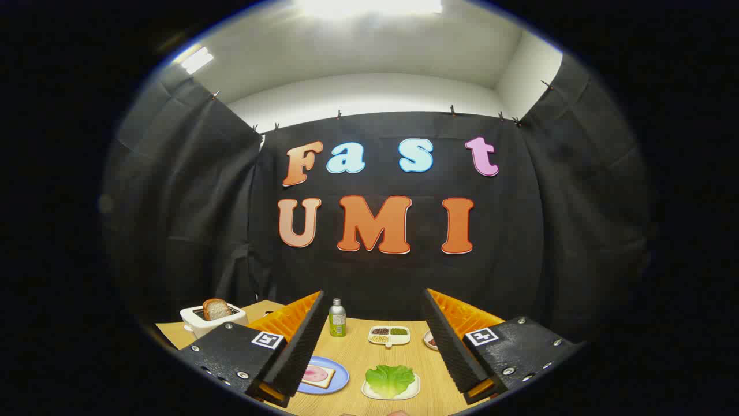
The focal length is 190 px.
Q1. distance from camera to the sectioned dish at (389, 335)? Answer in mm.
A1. I'd estimate 613mm.

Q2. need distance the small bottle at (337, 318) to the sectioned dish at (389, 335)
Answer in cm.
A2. Roughly 22.9cm.

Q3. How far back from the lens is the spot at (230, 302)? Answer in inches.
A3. It's 33.2in away.

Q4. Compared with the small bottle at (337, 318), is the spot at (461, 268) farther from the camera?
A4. yes

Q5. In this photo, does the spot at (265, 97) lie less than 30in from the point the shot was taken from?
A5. no

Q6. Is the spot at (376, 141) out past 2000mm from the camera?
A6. no

